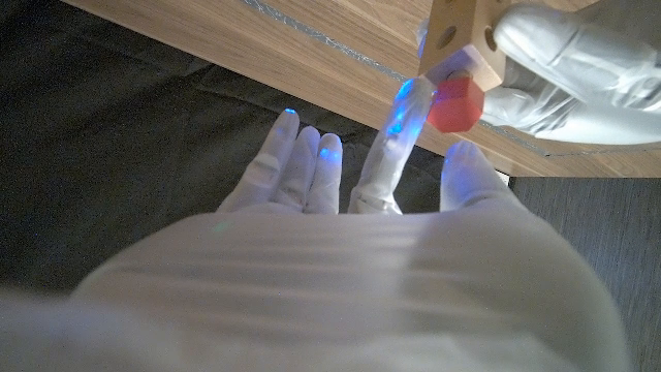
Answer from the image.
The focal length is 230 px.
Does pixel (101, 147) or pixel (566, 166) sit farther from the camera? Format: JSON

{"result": "pixel (566, 166)"}

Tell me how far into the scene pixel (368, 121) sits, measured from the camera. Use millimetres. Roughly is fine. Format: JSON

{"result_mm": 631}

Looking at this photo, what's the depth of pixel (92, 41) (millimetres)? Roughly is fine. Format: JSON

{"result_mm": 441}

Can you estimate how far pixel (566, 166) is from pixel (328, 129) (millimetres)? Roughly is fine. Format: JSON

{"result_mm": 662}

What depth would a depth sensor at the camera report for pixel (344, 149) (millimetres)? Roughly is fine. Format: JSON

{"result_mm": 658}

